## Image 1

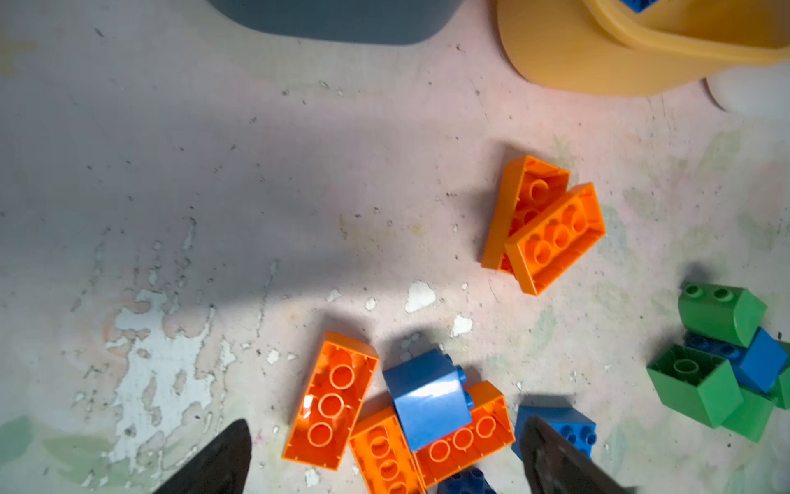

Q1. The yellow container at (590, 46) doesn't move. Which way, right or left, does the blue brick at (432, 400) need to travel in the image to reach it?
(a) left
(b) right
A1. b

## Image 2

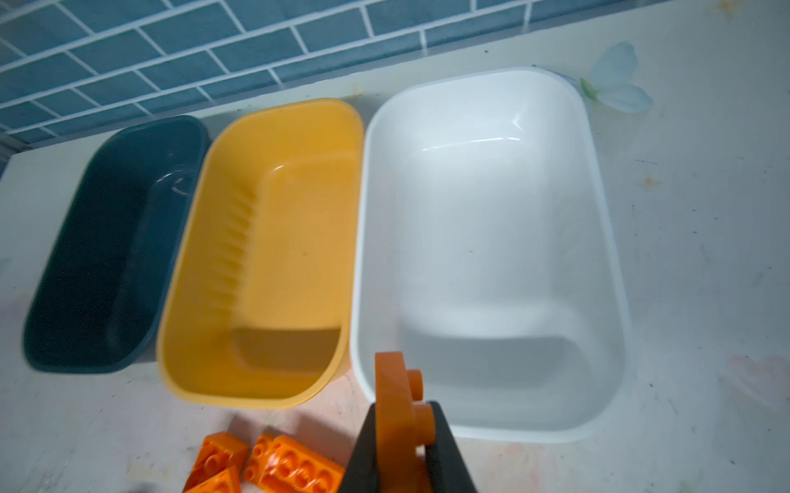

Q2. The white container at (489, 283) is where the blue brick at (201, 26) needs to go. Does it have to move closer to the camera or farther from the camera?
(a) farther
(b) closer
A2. b

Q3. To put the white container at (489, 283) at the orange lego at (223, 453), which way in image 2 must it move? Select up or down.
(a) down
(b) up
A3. a

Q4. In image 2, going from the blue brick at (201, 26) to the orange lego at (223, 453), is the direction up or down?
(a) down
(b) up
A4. a

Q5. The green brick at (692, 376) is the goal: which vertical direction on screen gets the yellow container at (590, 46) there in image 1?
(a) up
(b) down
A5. b

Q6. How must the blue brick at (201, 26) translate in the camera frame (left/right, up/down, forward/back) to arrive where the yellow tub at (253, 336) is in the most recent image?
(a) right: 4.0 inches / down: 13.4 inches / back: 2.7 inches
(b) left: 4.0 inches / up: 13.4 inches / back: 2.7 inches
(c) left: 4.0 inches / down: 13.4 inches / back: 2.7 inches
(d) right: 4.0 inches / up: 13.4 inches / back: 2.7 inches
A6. a

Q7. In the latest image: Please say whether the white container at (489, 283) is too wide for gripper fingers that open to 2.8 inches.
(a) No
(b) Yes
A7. b

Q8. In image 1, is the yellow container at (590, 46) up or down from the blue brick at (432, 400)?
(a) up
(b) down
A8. a

